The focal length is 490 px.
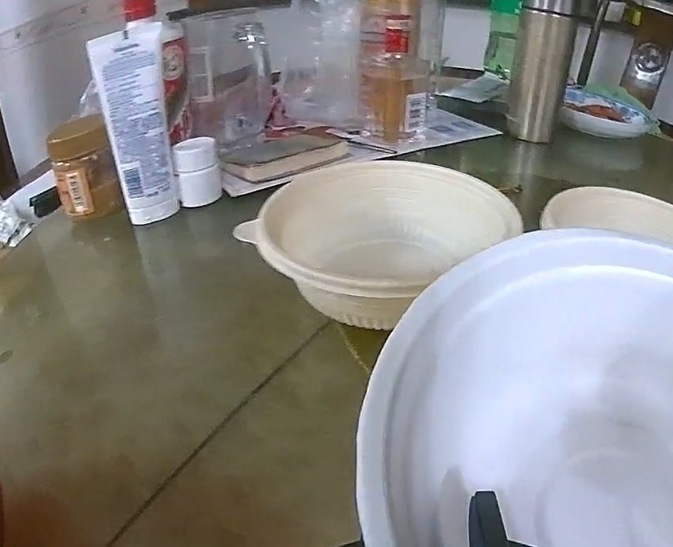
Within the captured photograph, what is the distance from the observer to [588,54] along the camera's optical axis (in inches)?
49.51

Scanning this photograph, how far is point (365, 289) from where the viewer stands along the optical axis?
21.3cm

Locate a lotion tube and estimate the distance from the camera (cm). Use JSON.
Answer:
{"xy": [131, 124], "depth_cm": 33.7}

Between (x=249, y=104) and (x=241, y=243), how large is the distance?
0.531ft

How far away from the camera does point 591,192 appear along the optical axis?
0.29 m

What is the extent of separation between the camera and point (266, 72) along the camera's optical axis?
41.9 centimetres

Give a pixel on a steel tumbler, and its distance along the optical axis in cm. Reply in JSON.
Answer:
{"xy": [542, 61], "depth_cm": 46.8}

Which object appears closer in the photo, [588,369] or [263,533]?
[588,369]

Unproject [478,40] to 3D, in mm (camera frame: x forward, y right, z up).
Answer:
(1442, 414, 786)

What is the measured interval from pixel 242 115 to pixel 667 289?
422mm

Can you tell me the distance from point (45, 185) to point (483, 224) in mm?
530

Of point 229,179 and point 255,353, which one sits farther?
point 229,179

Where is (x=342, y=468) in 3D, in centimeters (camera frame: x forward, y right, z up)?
(22.1, 0.1, -9.2)

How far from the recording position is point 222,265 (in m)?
0.36

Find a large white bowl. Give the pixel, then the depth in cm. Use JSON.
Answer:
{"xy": [621, 446], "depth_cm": 13.1}

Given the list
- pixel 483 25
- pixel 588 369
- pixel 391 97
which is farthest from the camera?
pixel 483 25

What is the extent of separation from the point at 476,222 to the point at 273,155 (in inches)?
8.35

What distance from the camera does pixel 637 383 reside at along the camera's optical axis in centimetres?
13.7

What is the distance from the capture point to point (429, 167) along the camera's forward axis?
0.32m

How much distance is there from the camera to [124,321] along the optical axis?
0.32m
